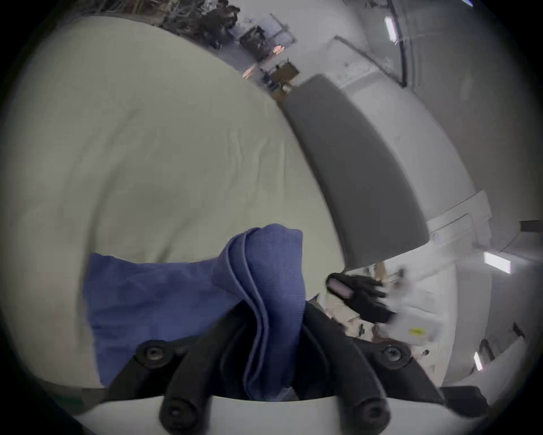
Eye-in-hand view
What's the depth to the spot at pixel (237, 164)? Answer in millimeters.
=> 425 mm
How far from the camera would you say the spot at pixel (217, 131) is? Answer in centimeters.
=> 41.4 cm
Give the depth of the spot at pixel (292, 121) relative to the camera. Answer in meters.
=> 1.069 m
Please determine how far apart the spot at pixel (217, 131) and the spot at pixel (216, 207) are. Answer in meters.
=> 0.260 m
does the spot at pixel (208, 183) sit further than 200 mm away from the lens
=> yes
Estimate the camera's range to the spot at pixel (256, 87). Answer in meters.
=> 1.007 m
